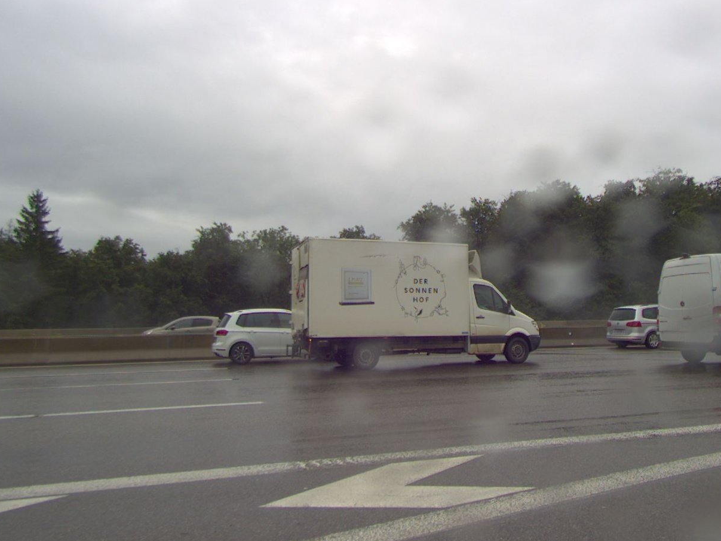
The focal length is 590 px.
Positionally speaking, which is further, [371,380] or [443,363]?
[443,363]

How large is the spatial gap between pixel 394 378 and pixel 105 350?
32.8 ft

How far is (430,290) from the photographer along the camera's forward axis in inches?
590

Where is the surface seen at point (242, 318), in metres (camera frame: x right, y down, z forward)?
(-3.45, 1.34, 17.45)

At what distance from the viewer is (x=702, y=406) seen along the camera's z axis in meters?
13.1

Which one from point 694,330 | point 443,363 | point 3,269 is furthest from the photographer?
point 3,269

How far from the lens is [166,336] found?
19.9 m

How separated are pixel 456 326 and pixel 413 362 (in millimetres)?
1462

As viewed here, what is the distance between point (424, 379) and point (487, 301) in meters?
2.70

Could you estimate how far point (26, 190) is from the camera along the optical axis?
8223 centimetres

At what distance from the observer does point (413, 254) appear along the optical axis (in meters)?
14.9

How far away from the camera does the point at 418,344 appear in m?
15.6

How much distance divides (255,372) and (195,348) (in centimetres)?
351

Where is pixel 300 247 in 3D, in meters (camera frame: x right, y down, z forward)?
(-1.41, -0.52, 14.06)

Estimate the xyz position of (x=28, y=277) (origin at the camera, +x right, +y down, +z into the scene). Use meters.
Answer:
(-44.98, 0.88, 82.23)

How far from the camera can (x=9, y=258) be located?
268 ft

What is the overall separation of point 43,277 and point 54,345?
2769 inches

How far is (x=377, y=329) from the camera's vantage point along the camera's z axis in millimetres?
15089

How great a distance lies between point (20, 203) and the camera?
82.4 metres

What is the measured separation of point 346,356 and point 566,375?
575 centimetres

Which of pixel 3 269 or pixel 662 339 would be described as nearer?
pixel 662 339

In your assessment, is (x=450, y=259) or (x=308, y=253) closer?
(x=308, y=253)

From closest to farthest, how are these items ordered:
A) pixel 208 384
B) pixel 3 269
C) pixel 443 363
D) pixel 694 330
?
pixel 694 330 < pixel 443 363 < pixel 208 384 < pixel 3 269
